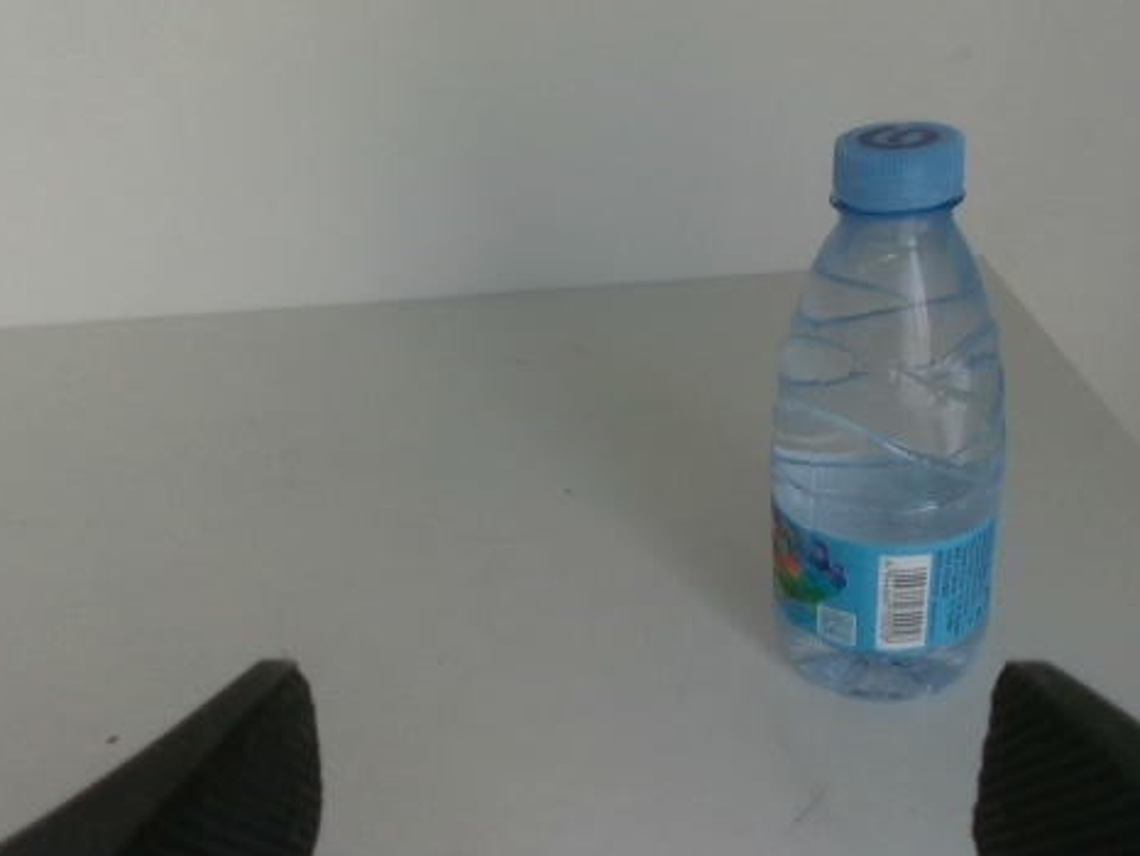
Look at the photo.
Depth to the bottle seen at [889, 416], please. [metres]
0.296 metres

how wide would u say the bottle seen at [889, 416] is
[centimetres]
6.2 centimetres

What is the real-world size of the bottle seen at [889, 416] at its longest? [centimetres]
17.0 centimetres

